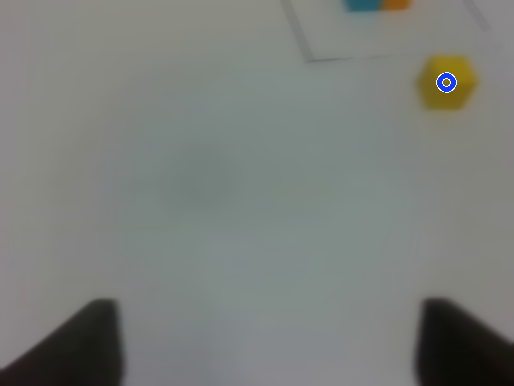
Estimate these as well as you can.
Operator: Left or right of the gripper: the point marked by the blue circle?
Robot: right
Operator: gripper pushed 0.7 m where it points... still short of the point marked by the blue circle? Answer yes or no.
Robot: no
